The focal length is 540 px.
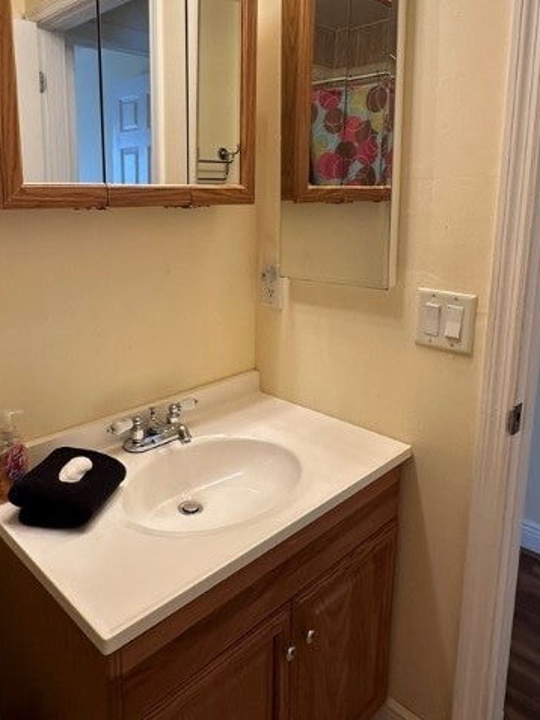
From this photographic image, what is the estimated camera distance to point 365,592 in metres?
1.36

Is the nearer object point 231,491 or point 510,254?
point 510,254

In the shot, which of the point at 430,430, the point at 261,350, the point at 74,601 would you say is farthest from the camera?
the point at 261,350

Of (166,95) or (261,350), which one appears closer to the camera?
(166,95)

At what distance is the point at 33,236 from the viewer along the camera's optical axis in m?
1.06

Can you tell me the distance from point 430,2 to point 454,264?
1.82 ft

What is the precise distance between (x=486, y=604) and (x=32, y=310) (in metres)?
1.18

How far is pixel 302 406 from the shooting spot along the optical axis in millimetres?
1562

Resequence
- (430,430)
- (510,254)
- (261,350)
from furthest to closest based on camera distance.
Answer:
1. (261,350)
2. (430,430)
3. (510,254)

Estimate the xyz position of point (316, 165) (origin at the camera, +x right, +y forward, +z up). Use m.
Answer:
(0.12, 1.35, 0.50)

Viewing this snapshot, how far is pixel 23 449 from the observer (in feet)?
3.60

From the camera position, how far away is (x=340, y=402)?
1.47 meters

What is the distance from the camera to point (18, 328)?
109cm

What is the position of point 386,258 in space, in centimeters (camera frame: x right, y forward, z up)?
(27, 126, 24)

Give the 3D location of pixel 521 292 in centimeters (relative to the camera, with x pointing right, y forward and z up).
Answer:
(49, 111, 14)

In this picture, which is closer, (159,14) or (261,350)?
(159,14)

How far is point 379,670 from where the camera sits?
1.50m

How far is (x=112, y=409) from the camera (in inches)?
51.7

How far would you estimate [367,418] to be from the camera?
1.43 metres

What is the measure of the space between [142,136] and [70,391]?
597 millimetres

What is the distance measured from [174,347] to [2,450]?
49 cm

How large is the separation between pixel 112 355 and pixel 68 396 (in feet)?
0.45

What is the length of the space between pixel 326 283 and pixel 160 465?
606 mm
